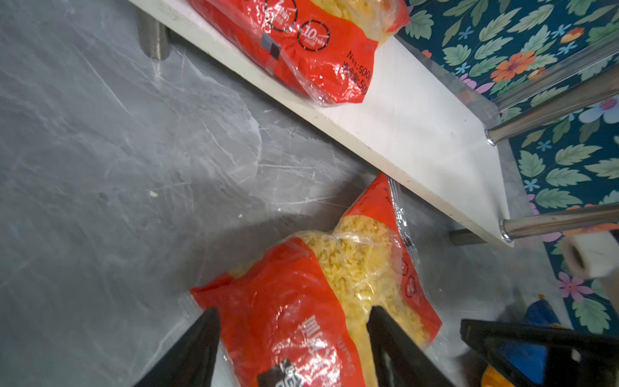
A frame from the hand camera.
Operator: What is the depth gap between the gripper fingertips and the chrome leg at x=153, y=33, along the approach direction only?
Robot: 15.7 cm
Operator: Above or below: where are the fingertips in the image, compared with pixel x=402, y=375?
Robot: Above
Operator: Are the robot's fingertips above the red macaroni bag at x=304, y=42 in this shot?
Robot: Nope
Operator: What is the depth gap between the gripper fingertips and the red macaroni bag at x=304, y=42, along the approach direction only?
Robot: 11.1 cm
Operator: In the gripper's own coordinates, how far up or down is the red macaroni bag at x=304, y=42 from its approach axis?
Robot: 10.9 cm up
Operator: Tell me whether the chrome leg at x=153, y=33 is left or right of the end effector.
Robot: Left
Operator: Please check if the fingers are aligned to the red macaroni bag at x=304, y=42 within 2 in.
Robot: Nope
